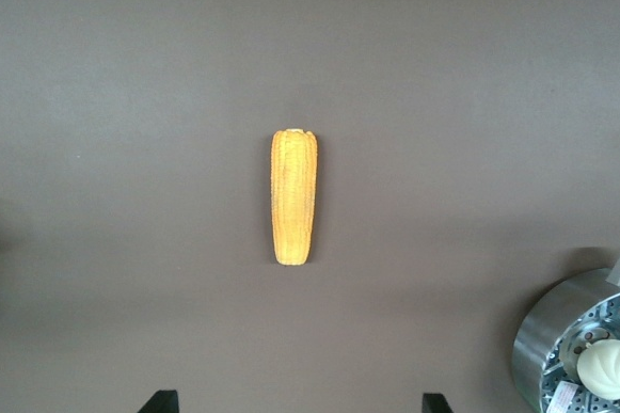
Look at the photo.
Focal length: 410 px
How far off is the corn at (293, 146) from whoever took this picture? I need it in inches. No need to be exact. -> The depth is 17 inches.
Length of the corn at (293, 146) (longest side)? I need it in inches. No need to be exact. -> Maybe 6 inches.
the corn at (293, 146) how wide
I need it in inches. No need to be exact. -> I'd put it at 2 inches.
